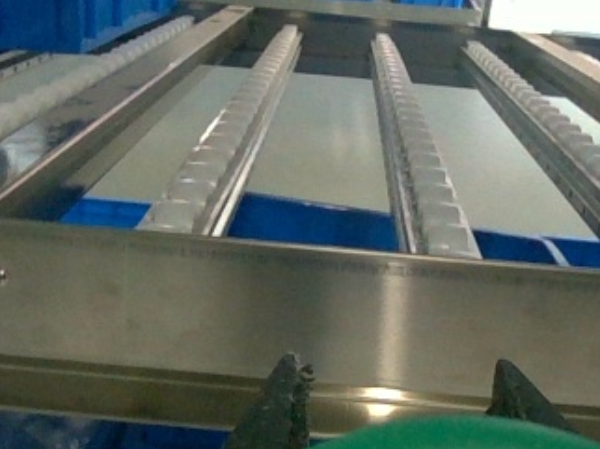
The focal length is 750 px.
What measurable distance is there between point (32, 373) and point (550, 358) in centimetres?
23.3

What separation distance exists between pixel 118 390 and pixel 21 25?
0.577 m

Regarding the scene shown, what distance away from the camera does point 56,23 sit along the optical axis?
79.8cm

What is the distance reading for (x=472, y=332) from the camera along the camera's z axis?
32.2cm

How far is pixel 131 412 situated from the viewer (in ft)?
1.157

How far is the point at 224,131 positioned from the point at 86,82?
0.174m

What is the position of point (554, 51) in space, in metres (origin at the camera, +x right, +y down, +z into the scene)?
(0.346, -0.237, 1.005)

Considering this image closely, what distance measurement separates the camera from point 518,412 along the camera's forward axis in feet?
0.279

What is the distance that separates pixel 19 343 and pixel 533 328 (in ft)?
0.745

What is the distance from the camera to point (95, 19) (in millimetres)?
820

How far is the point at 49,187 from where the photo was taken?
44.3cm

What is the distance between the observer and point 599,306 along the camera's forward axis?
31.4 centimetres

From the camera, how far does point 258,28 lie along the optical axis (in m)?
1.195

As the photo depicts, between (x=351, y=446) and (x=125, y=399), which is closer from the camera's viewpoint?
(x=351, y=446)

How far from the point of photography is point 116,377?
0.346m

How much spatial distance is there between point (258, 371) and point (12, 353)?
111 millimetres

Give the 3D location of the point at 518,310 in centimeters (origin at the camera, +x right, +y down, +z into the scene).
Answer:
(9.3, 3.6, 31.7)

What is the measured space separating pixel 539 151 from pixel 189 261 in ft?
1.563

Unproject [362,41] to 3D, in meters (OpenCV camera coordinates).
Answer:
(0.100, -0.294, 1.195)
